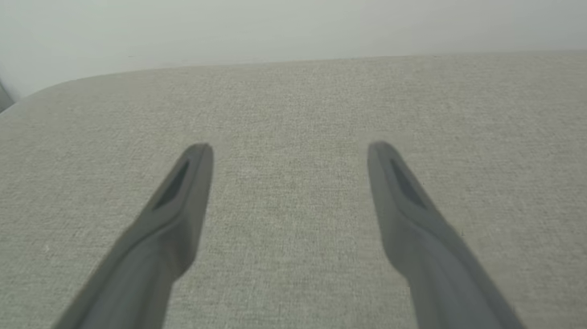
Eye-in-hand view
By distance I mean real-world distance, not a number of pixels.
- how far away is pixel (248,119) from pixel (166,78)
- approximately 0.158 meters
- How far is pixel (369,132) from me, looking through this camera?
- approximately 0.287 meters
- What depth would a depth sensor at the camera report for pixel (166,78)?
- approximately 0.427 meters
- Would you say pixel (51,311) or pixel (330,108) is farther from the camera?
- pixel (330,108)
